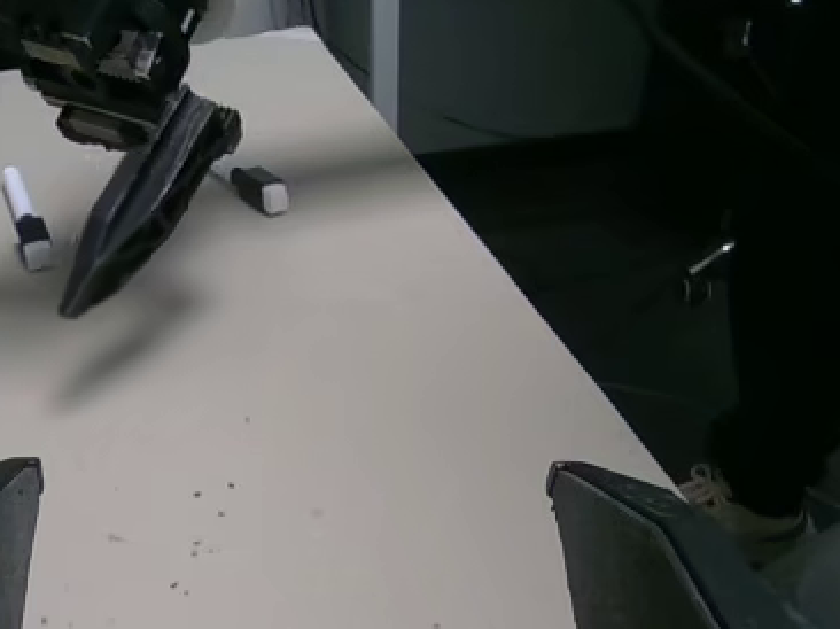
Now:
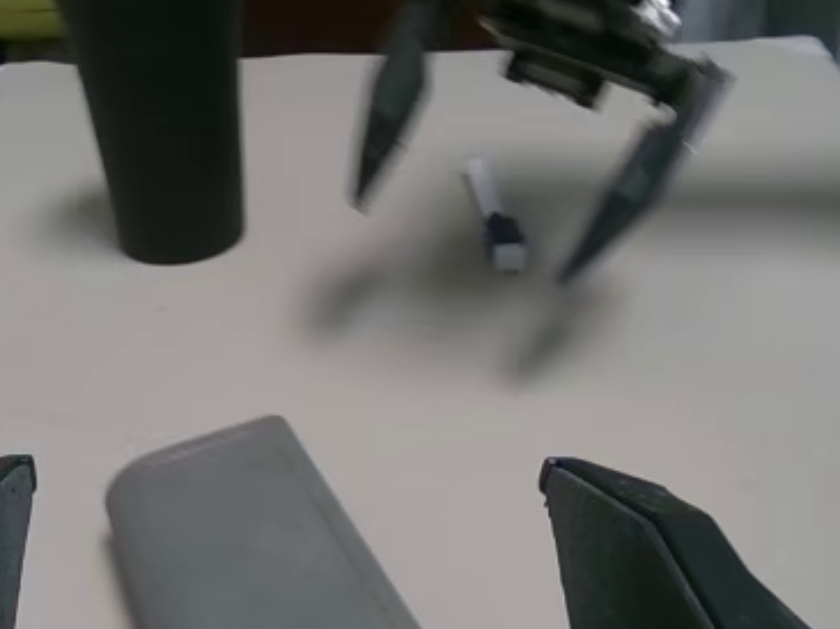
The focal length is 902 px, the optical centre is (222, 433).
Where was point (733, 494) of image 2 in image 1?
[235, 433]
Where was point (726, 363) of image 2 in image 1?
[232, 316]
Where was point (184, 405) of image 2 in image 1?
out of view
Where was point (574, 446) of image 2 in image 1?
[95, 421]
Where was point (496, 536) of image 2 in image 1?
hidden
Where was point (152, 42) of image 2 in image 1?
out of view
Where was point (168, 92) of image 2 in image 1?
out of view
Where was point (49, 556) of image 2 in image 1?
out of view
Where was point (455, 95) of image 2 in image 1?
out of view
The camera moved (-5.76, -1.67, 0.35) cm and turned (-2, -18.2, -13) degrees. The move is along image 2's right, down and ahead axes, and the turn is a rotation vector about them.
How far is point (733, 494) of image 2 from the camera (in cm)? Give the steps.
Match in image 1: (235, 433)
Lens distortion: small
Corrected for the turn = (235, 433) rotated by (2, 18.2, 13) degrees = (534, 438)
Parallax in x = 534 - 733 = -199 px
Pixels from centre = 534 - 222 = 312 px
Depth = (focal length * move right - pixels from centre * move ahead) / parallax = (902 * (-5.76) - 312 * 0.35) / (-199) = (-5195.52 - 109.2) / (-199) = -5304.72 / (-199) = 26.7 cm
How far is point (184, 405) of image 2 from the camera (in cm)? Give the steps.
Match in image 1: out of view, so can't triangulate
Estimated depth ~ 32.5 cm
